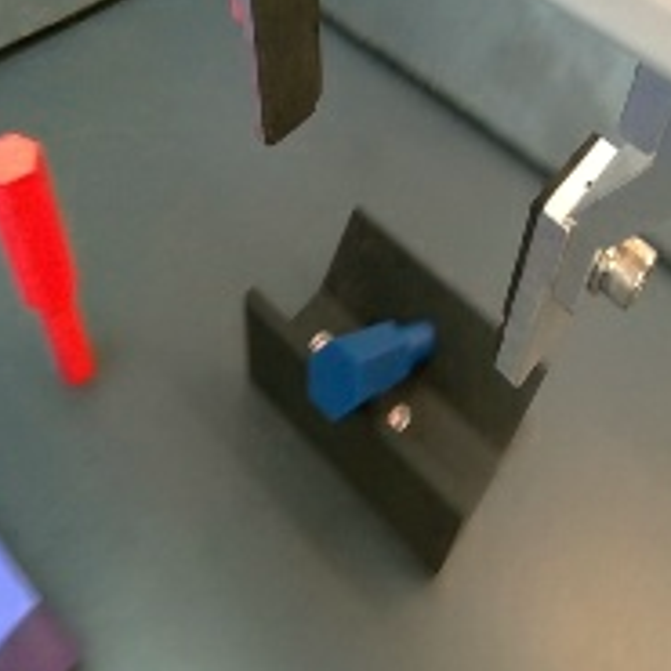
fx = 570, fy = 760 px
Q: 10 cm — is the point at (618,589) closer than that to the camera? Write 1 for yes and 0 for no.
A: 0
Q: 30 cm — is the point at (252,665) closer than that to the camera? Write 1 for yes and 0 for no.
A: 1
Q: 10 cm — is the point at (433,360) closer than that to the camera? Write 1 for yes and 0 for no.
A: 0
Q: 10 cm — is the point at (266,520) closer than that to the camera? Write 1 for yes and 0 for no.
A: 0
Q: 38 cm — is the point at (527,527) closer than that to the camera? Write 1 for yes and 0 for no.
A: 1
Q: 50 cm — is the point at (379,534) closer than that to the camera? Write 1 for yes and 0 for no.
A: 1
